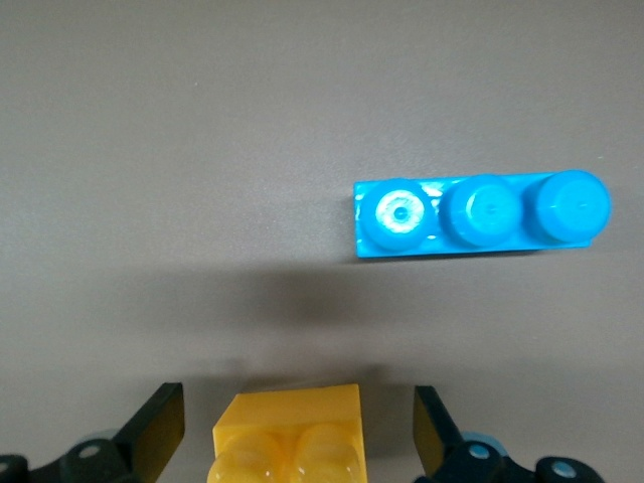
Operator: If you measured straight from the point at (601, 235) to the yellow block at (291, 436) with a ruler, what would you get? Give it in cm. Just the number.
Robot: 18.0
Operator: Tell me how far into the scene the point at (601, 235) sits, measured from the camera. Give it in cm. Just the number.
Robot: 19.6
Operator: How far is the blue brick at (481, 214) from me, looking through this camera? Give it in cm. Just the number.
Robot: 14.2
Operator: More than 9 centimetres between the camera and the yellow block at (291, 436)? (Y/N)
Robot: Y.
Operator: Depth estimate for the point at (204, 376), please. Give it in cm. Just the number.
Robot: 20.4
